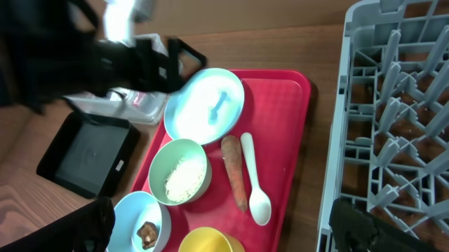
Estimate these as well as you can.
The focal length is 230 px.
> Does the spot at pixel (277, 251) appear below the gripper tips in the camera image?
yes
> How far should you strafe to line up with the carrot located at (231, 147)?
15 mm right
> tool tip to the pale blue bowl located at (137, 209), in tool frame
159 mm left, then 247 mm down, then 246 mm forward
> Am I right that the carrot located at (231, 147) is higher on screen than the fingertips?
yes
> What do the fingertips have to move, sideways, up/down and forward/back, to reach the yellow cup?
24 mm left, then 199 mm down, then 143 mm forward
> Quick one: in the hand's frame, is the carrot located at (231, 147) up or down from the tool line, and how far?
123 mm down
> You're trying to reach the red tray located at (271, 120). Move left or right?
right
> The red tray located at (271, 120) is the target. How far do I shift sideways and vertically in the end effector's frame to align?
88 mm right, then 91 mm down
